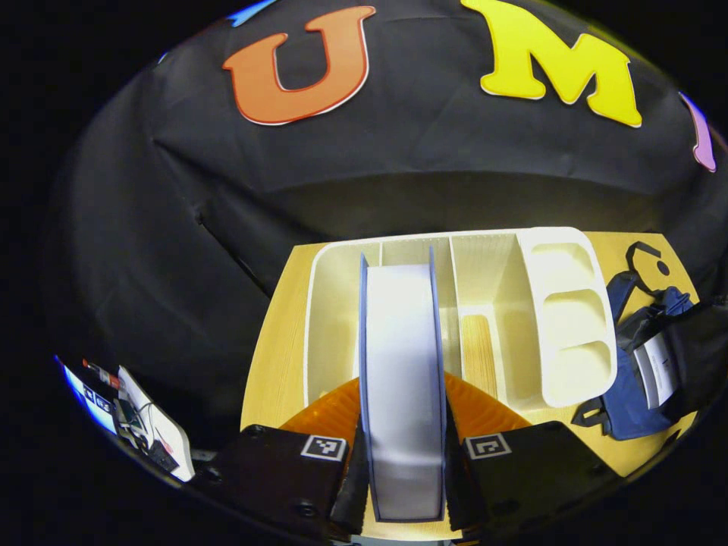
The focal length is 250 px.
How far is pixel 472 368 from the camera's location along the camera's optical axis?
0.283m

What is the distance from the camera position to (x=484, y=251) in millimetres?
240

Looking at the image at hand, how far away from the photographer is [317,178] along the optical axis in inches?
16.56

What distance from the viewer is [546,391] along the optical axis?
0.147 meters

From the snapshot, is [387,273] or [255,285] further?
[255,285]

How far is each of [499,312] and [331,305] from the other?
0.230 m

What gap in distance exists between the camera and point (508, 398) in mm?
233

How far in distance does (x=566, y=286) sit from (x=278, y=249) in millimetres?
622

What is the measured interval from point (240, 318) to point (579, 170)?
38.25 inches

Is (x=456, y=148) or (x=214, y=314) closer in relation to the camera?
(x=456, y=148)

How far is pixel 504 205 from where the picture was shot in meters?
0.383

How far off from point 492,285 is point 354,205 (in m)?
0.305

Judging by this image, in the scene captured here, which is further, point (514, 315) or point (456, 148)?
point (456, 148)

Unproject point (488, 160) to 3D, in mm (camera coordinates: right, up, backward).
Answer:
(198, 217, -319)

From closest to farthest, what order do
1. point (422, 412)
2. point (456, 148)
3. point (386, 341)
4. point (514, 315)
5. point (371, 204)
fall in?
point (422, 412)
point (386, 341)
point (514, 315)
point (456, 148)
point (371, 204)

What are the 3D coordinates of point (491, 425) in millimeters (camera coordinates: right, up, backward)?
(46, -69, -66)

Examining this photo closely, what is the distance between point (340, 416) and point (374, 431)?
1.7cm

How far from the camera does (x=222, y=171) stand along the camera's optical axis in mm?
419

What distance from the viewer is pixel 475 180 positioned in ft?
1.173

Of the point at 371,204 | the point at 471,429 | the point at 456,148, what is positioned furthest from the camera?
the point at 371,204

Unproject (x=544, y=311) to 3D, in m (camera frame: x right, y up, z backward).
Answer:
(0.177, -0.044, -0.187)

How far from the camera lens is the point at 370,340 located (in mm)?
114

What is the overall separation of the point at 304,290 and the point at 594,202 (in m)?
0.669
